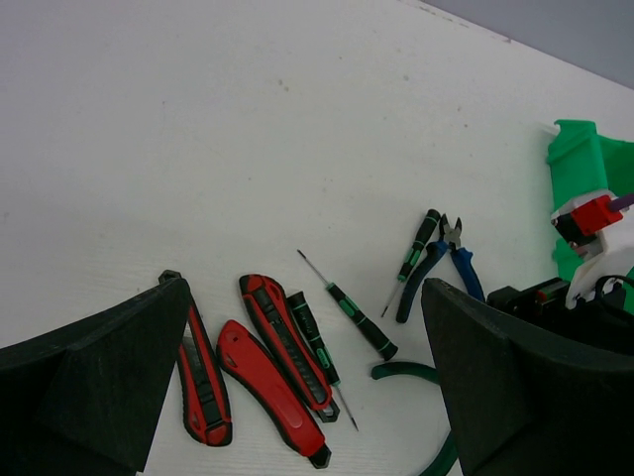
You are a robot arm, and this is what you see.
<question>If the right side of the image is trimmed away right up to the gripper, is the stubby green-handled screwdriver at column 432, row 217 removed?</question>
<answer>yes</answer>
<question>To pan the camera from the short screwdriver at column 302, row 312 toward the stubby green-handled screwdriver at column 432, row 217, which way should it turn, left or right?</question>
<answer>right</answer>
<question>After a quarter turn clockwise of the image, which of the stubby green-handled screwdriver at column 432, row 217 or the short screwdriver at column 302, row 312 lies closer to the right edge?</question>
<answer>the stubby green-handled screwdriver</answer>
